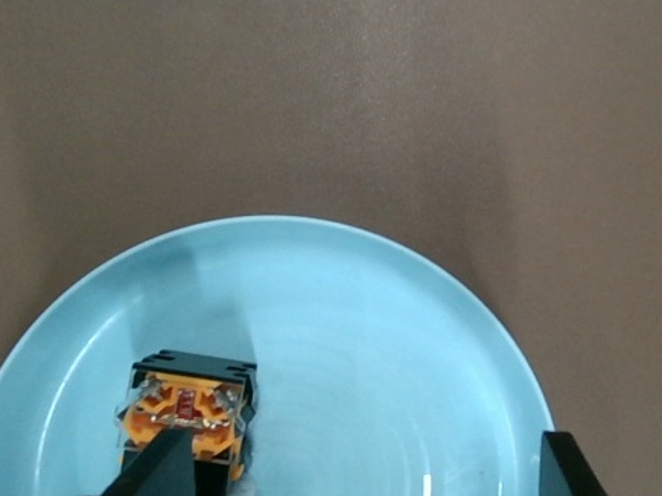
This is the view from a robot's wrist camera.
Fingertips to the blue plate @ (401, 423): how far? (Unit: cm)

3.8

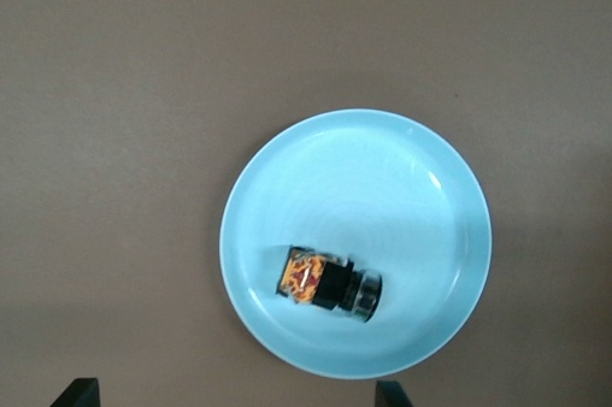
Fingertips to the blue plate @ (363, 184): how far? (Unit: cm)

20.6

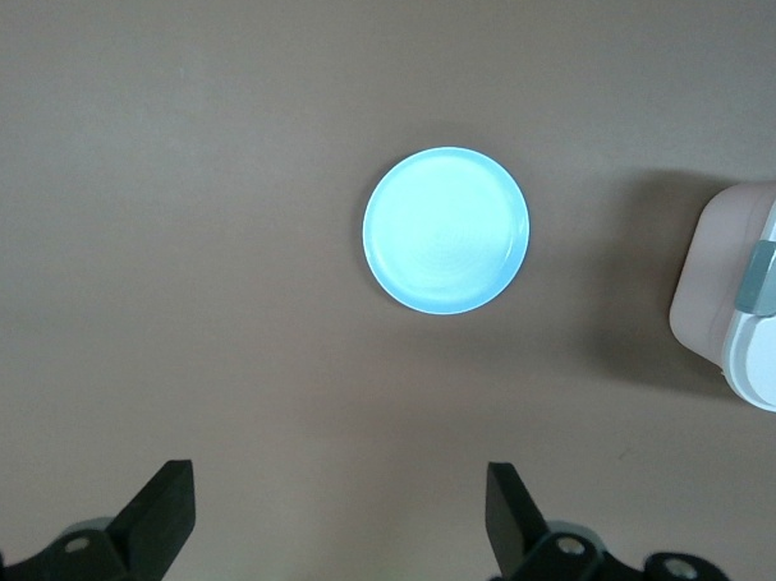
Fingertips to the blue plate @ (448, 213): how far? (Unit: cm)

43.9

